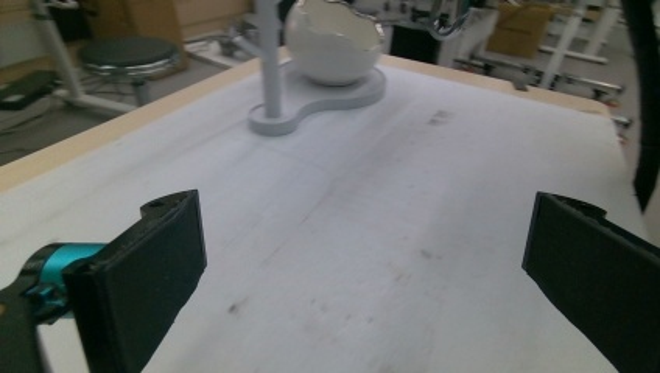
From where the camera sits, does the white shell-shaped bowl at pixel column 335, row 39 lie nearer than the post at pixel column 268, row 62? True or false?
false
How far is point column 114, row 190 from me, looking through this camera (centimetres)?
It's roughly 29.6 centimetres from the lens.
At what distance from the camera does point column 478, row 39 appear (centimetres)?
Depth: 245.7 centimetres.
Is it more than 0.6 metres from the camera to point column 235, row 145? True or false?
false
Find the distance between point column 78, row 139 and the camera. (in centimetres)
The camera is 39.0 centimetres from point column 78, row 139.
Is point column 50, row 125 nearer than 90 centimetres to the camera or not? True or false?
false
